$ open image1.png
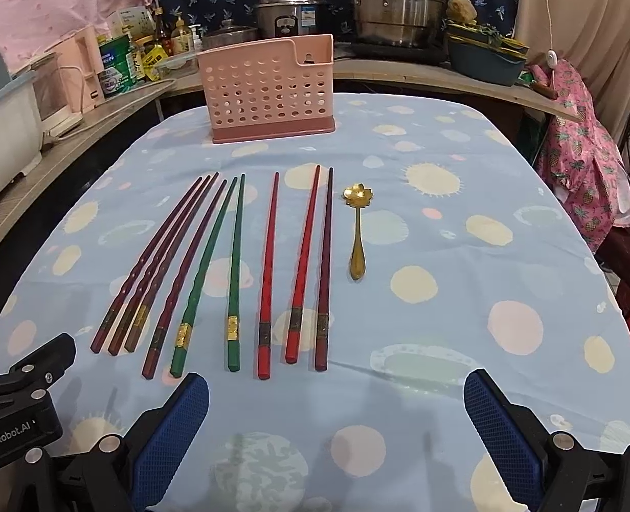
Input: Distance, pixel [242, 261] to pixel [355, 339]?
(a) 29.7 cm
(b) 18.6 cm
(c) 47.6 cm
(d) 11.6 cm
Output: d
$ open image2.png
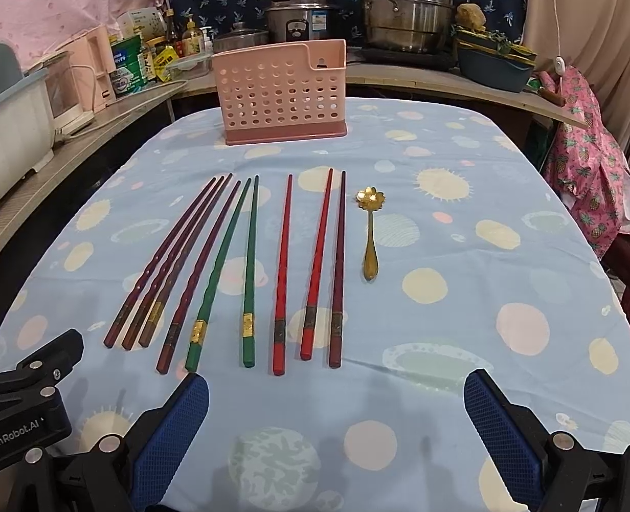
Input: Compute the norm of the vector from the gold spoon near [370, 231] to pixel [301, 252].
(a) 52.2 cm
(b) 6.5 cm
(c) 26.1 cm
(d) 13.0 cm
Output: b
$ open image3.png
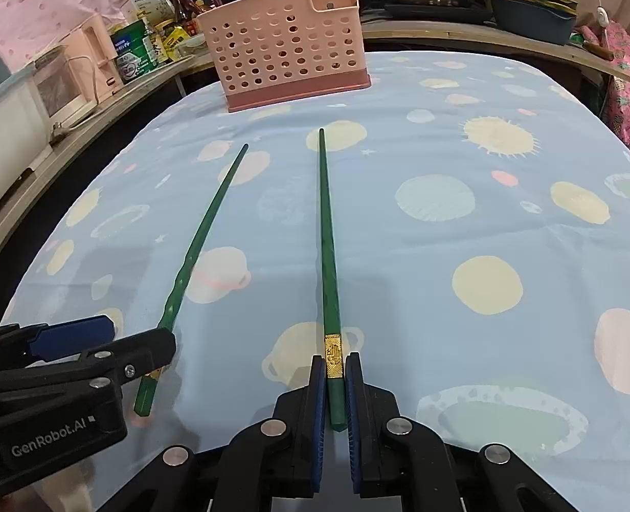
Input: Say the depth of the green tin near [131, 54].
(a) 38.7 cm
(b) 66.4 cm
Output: b
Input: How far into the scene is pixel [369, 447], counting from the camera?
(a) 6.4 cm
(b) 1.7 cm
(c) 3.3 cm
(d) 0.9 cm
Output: a
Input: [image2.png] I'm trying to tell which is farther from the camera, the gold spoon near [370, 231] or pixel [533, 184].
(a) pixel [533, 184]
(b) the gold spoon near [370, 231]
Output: a
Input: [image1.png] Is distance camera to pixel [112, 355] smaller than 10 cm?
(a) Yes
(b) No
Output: b
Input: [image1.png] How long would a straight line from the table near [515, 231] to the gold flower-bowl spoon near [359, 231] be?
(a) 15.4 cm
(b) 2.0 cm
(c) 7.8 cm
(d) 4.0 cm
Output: a
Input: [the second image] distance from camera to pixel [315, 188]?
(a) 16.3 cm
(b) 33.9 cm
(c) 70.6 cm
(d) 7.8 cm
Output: b
